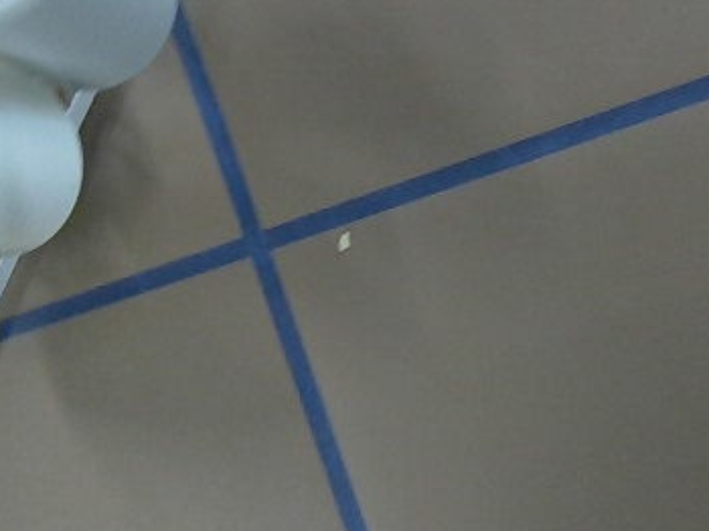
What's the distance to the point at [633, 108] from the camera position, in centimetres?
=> 40.1 centimetres
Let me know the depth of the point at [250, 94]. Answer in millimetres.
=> 427 millimetres
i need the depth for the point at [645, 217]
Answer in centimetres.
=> 40.1 centimetres
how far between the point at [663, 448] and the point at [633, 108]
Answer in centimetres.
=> 14.6 centimetres
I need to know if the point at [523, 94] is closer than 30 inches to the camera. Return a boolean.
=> true
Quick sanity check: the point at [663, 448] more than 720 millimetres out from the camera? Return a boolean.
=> false
